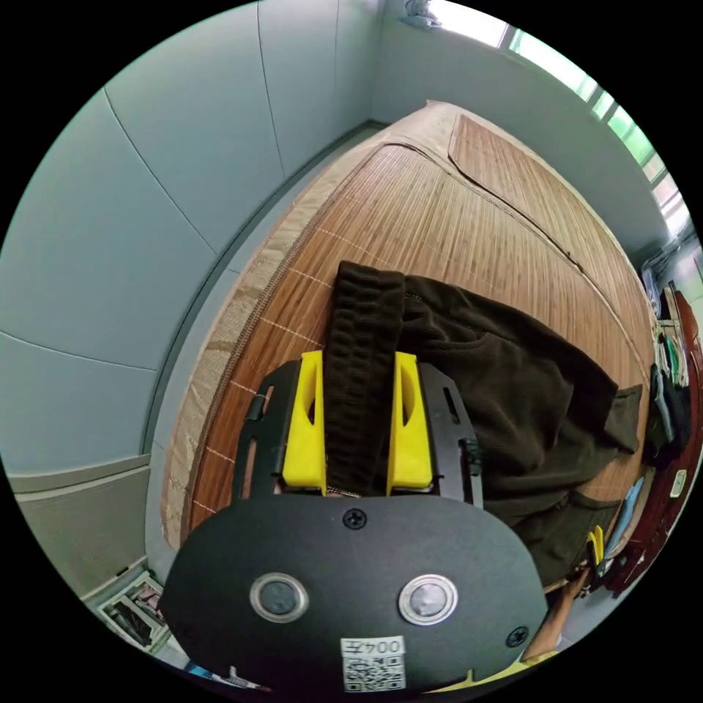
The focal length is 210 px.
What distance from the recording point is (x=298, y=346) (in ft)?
0.522

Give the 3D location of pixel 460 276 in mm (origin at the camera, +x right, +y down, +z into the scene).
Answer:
(111, -84, 187)

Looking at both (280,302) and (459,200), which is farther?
(459,200)

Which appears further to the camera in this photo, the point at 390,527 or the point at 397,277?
the point at 397,277

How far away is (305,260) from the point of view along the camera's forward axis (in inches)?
6.78

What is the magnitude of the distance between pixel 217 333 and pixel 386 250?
6.84 inches

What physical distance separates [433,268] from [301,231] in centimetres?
13.6

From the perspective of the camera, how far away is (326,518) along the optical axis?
45mm

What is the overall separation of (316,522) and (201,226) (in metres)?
0.885

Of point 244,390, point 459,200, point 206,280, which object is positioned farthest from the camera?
point 206,280

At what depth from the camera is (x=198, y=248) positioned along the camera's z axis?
574 millimetres

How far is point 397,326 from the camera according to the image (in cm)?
14.8

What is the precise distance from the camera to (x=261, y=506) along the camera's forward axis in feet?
0.151

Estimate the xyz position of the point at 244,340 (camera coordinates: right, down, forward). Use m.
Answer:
(-0.089, -0.014, 0.155)

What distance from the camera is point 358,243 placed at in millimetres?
181

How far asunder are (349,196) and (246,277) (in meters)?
0.147

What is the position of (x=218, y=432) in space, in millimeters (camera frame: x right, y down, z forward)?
(-110, 60, 141)

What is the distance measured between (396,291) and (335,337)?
59 millimetres

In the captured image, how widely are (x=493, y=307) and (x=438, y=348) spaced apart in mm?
82

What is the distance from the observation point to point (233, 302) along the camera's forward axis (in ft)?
0.529

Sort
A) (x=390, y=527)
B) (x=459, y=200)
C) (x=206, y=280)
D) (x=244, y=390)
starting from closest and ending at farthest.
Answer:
1. (x=390, y=527)
2. (x=244, y=390)
3. (x=459, y=200)
4. (x=206, y=280)

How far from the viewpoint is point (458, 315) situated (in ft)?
0.541
